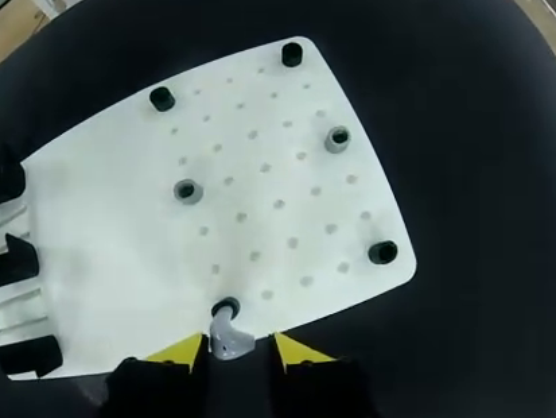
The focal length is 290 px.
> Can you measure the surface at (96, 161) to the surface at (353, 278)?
Approximately 0.160 m
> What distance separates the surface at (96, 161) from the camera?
Approximately 0.145 m
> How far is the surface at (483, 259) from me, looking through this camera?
Approximately 0.142 m
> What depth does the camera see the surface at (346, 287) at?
Approximately 0.135 m
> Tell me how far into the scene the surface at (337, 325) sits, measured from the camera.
Approximately 0.135 m
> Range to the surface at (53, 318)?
Approximately 0.127 m
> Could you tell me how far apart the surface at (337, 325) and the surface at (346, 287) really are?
Approximately 0.021 m
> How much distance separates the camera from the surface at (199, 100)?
Approximately 0.152 m
